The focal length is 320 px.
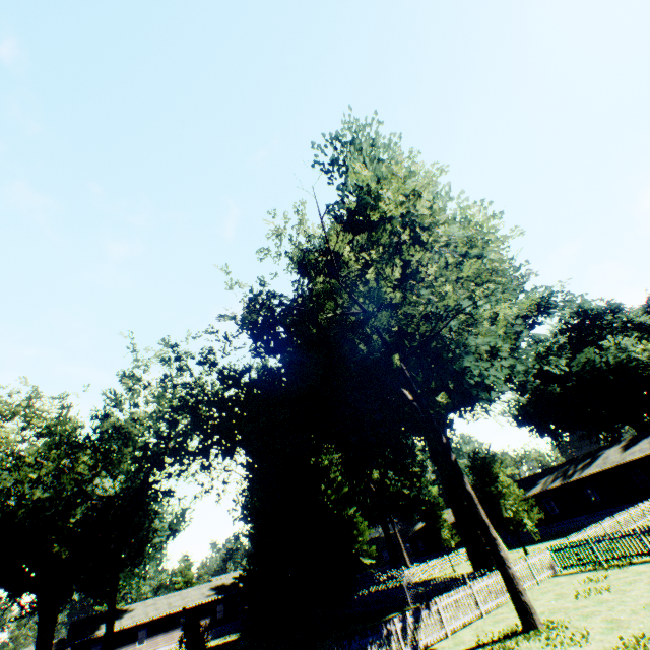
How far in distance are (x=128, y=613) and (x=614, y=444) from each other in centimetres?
6600

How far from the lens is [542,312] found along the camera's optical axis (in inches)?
1494

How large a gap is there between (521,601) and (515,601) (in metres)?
0.22

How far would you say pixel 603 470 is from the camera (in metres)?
35.0

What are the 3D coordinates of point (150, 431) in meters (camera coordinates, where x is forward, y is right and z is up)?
(31.23, -16.74, -10.20)

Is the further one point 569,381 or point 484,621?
point 569,381

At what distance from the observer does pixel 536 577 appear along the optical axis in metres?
18.0

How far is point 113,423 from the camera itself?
27609mm

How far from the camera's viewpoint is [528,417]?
171ft

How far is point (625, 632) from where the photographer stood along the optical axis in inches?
370

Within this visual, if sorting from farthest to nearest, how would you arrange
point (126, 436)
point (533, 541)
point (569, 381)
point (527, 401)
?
point (527, 401)
point (569, 381)
point (533, 541)
point (126, 436)

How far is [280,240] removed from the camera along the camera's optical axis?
655 inches

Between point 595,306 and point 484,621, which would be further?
point 595,306

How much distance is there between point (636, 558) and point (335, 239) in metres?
22.2

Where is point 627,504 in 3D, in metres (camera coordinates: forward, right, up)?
(33.03, 30.71, -18.22)

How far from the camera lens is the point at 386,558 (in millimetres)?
77562

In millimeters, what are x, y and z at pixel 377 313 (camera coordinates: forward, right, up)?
(15633, 2516, 562)

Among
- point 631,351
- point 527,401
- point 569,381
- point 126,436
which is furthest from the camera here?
point 527,401

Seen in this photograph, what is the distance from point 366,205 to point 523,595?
2291cm

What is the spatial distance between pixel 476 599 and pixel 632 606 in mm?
6664

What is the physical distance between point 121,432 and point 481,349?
29689mm

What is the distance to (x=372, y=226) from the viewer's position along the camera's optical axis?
23344 millimetres

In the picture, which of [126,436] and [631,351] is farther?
[631,351]
